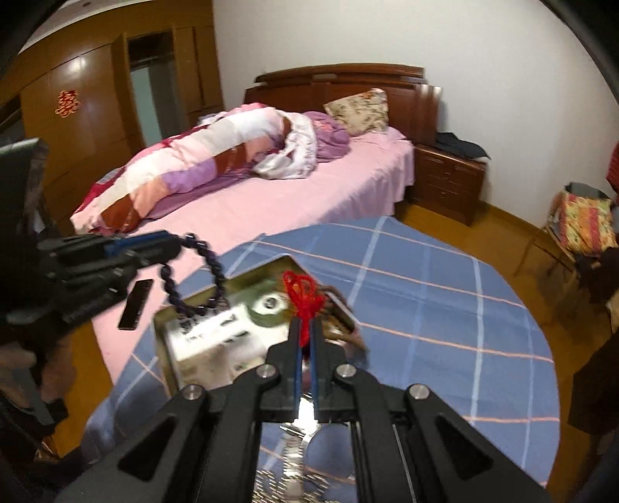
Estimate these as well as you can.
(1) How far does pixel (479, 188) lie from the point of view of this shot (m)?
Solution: About 1.19 metres from the camera.
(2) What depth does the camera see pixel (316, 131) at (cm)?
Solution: Estimated at 109 centimetres.
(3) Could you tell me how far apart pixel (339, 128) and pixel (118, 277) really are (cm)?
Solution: I get 134 centimetres.
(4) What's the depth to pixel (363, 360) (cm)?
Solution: The camera is 24 centimetres from pixel (363, 360).
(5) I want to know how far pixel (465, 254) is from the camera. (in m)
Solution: 0.34 metres from the camera.
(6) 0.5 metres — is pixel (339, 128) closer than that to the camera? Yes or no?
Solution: No.
